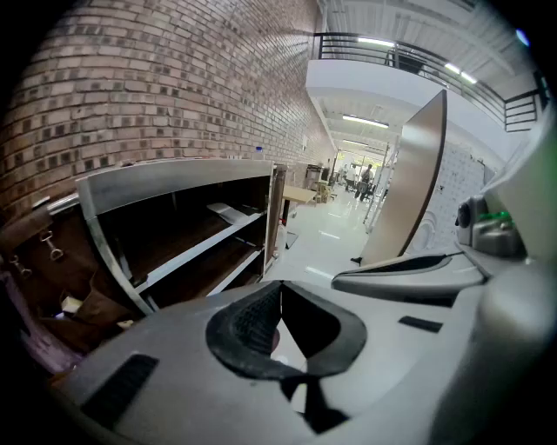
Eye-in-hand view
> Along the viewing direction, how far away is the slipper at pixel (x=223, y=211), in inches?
around 27.0 in
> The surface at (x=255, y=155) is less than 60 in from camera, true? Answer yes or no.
yes
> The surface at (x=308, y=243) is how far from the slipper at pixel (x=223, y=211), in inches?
around 61.2 in
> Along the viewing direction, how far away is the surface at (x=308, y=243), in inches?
around 78.1 in
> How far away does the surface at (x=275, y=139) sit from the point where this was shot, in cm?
around 154.8 cm
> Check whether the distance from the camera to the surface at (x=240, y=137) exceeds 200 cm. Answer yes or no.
no
